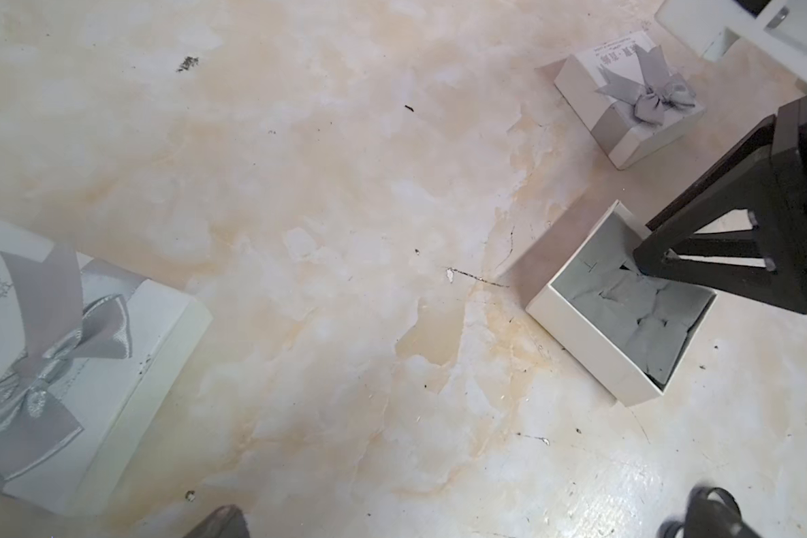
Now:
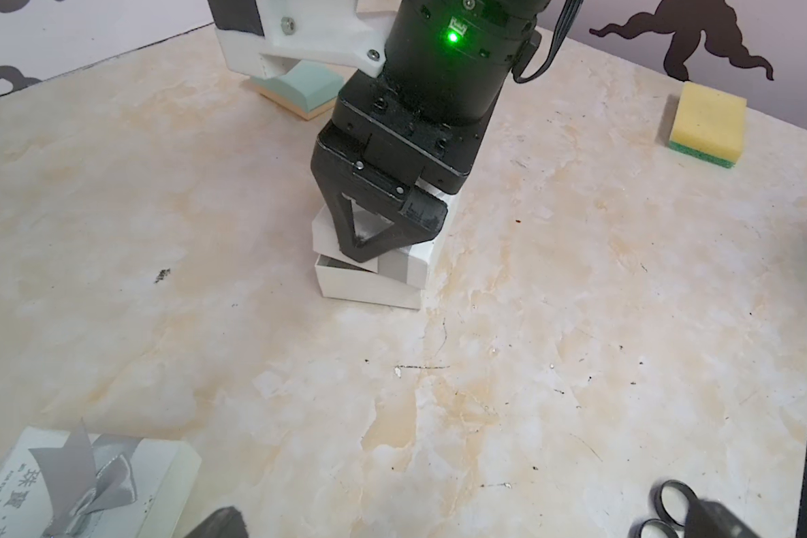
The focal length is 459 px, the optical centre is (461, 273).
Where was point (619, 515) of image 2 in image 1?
[654, 506]
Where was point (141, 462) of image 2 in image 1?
[141, 310]
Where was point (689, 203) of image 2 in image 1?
out of view
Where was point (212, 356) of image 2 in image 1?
[238, 190]
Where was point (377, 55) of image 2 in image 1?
moved
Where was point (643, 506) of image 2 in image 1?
[681, 504]
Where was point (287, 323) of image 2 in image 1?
[331, 175]
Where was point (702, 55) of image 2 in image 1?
out of view
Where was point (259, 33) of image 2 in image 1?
moved
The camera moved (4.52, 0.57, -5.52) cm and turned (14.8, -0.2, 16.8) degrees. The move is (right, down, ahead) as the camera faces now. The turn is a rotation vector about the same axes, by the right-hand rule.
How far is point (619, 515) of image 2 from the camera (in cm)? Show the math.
In image 1: (654, 506)
Lens distortion: small, but non-square pixels can throw off triangulation
Depth by eye ≈ 25.0 cm
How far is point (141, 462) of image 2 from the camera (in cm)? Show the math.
In image 1: (141, 310)
Lens distortion: small, but non-square pixels can throw off triangulation
Depth by eye ≈ 20.9 cm
